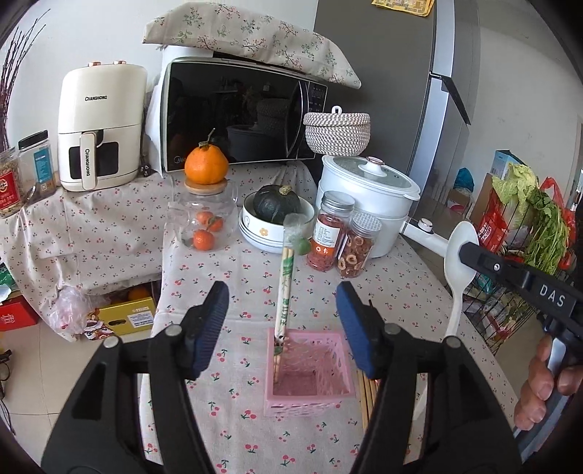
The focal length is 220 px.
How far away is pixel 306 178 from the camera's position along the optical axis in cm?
74.3

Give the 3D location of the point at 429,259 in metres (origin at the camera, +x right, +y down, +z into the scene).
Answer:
(0.821, 0.165, 1.039)

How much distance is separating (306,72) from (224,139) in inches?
10.96

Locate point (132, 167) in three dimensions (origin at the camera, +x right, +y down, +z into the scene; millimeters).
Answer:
(-355, -149, 434)

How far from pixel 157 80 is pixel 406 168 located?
0.744 metres

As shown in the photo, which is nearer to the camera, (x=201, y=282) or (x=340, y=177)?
(x=201, y=282)

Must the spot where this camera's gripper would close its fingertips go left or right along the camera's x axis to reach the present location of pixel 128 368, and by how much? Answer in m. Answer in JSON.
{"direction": "left", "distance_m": 0.057}

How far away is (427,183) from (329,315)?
54.5 cm

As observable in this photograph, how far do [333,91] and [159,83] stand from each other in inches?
24.96

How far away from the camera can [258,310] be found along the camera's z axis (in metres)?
0.327

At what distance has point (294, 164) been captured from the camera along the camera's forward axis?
0.710 meters

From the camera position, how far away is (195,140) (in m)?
0.434

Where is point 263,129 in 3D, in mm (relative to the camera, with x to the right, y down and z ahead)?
(-45, -254, 533)

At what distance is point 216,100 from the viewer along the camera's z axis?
41.0 cm

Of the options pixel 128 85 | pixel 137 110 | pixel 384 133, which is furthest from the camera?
pixel 384 133

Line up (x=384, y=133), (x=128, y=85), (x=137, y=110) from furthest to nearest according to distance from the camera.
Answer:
(x=384, y=133), (x=137, y=110), (x=128, y=85)

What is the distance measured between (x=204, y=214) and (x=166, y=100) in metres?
0.246

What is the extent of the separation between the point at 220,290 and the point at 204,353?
0.036 meters

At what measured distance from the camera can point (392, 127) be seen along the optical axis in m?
0.603

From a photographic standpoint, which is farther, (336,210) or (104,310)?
(104,310)

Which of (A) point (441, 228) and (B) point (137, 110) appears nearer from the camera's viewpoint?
(B) point (137, 110)

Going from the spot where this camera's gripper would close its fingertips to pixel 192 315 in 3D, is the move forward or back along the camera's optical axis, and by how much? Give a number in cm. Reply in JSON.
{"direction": "back", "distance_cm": 4.7}

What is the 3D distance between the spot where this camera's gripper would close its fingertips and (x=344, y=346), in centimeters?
11.6

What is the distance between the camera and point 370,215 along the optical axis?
0.400 metres

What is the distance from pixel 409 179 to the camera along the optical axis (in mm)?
471

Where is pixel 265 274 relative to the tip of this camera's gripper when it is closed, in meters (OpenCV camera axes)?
(-0.030, 0.045, 0.267)

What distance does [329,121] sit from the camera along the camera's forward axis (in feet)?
1.436
